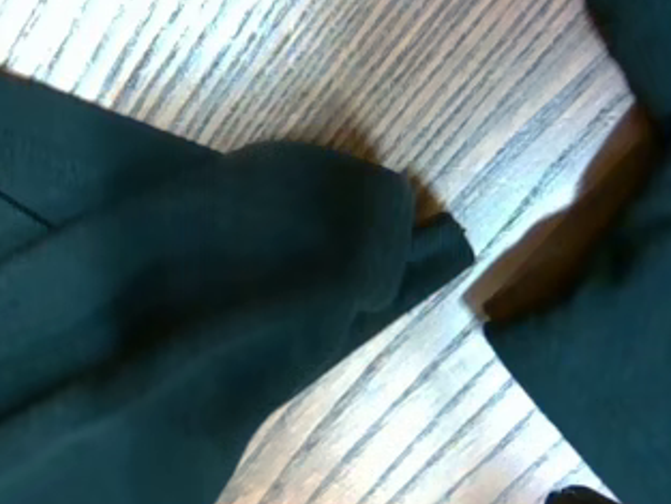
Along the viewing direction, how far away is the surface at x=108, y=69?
0.155 m

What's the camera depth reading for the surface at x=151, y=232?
0.166 m

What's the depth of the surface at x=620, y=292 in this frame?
0.171 m

